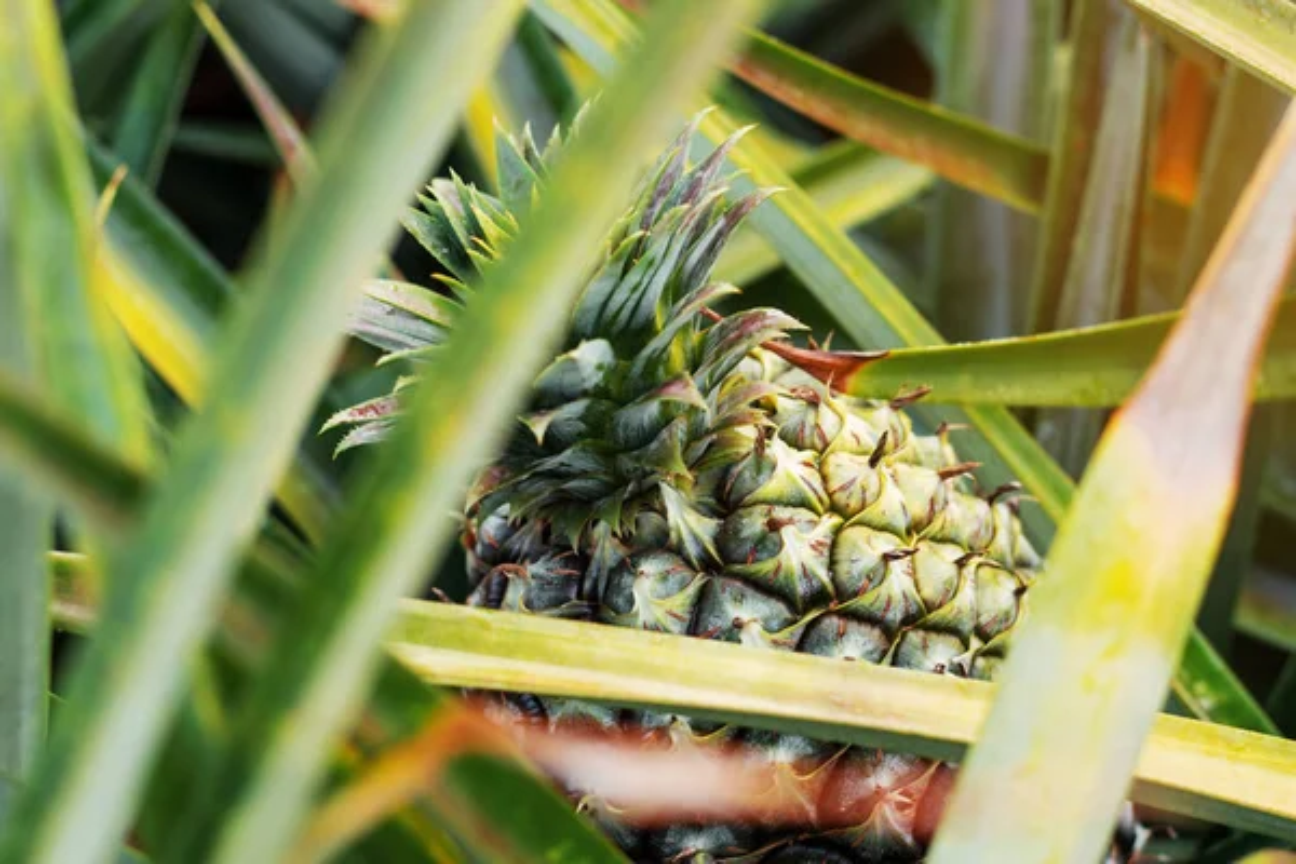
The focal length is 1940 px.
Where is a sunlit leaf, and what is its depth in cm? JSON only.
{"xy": [897, 124], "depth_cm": 55.5}
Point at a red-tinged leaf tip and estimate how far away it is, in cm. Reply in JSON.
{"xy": [826, 361], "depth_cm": 46.4}
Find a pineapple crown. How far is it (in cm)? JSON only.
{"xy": [614, 333], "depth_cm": 46.1}
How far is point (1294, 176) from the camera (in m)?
0.318
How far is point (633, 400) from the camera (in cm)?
45.6
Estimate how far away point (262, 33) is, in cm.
64.3
